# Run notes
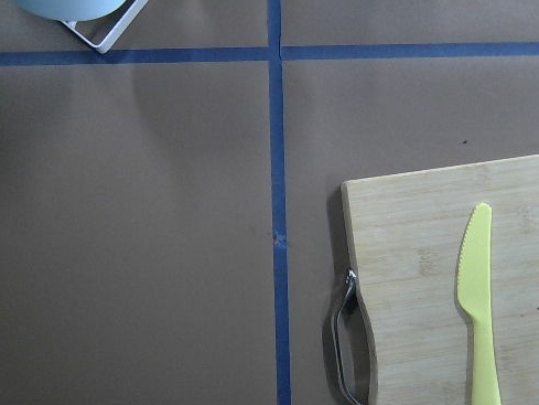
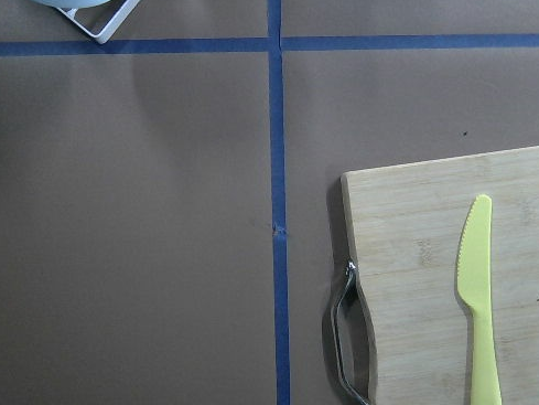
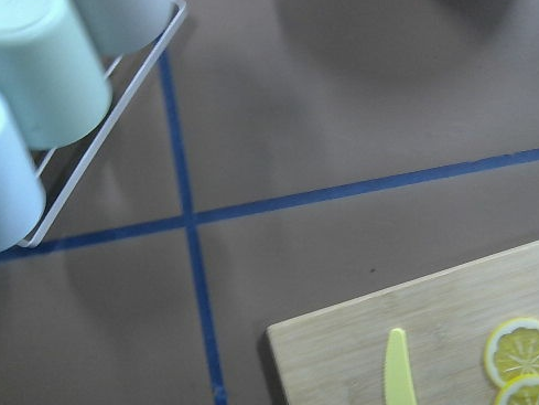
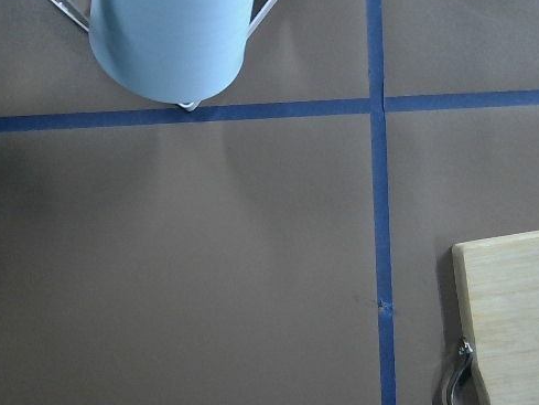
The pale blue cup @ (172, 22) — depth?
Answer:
The z-distance from the camera to the pale blue cup @ (172, 22) is 20.5cm.
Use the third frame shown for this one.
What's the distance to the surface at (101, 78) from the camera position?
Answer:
The surface at (101, 78) is at a depth of 31.7cm.
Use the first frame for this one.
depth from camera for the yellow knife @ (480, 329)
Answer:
Relative to the camera, the yellow knife @ (480, 329) sits at a depth of 35.6cm.
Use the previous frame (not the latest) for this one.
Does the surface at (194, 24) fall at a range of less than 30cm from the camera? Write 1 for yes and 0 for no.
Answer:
0
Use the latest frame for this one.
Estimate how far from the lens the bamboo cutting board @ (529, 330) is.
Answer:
The distance between the lens and the bamboo cutting board @ (529, 330) is 32.8cm.
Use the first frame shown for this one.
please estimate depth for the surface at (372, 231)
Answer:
The range from the camera to the surface at (372, 231) is 35.7cm.
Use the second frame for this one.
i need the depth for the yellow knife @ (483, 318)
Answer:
Relative to the camera, the yellow knife @ (483, 318) sits at a depth of 35.6cm.
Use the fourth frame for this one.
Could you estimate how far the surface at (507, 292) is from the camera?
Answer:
The depth of the surface at (507, 292) is 32.8cm.
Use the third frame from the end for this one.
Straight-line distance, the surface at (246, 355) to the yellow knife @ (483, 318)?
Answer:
A straight line from the surface at (246, 355) to the yellow knife @ (483, 318) would be 16.7cm long.
